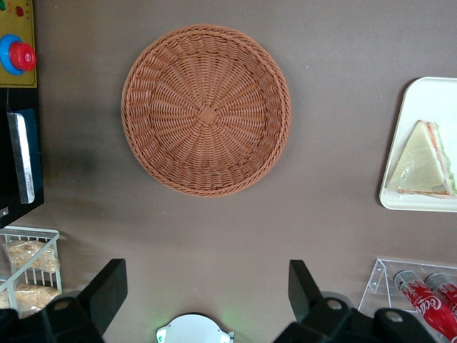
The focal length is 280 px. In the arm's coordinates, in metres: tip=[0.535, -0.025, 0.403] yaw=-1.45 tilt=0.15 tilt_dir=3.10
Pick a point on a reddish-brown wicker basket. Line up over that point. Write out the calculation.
Reddish-brown wicker basket: pixel (206, 108)
Going straight down, the gripper lands at: (227, 139)
Offset right in the picture ≈ -0.038 m
Offset up in the picture ≈ 0.059 m
Picture right, in the arm's axes = (cos(yaw), sin(yaw)) = (cos(-1.45), sin(-1.45)) = (0.121, -0.993)
Picture up, in the arm's axes = (-sin(yaw), cos(yaw)) = (0.993, 0.121)
Move = offset right × picture right + offset up × picture up = -0.038 × (0.121, -0.993) + 0.059 × (0.993, 0.121) = (0.054, 0.045) m
New position = tip + move = (0.535, -0.025) + (0.054, 0.045) = (0.589, 0.020) m
Distance to move = √(0.054² + 0.045²) = 0.070 m
Already lined up (within 0.02 m)? 0.070 ≥ 0.02, so no
